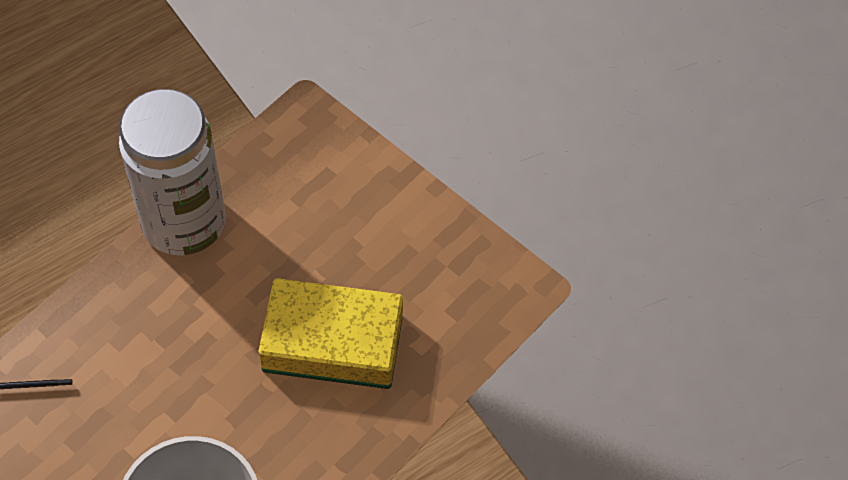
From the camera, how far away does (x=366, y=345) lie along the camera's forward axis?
115.8 centimetres

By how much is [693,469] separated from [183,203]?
1.005m

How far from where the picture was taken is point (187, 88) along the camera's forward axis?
130.1 centimetres

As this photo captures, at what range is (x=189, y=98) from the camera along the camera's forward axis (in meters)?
1.135

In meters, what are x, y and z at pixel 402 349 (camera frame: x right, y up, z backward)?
(-0.015, -0.078, -1.194)

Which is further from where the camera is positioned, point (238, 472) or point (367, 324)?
point (367, 324)

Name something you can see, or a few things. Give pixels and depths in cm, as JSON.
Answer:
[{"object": "sponge", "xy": [331, 333], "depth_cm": 116.2}]

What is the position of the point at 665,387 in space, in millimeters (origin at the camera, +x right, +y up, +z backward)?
(295, -180, -2038)

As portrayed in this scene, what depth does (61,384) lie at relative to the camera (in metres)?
1.168

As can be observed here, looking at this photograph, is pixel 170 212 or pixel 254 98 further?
pixel 254 98

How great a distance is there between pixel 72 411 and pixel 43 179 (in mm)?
194

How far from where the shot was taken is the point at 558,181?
7.149 feet

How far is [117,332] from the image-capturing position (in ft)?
3.926

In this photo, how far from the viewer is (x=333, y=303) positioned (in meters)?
1.174

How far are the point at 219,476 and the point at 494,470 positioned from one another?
19.2 cm

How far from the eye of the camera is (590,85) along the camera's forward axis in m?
2.254

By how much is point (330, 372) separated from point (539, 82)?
115.2cm

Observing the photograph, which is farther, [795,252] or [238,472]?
[795,252]
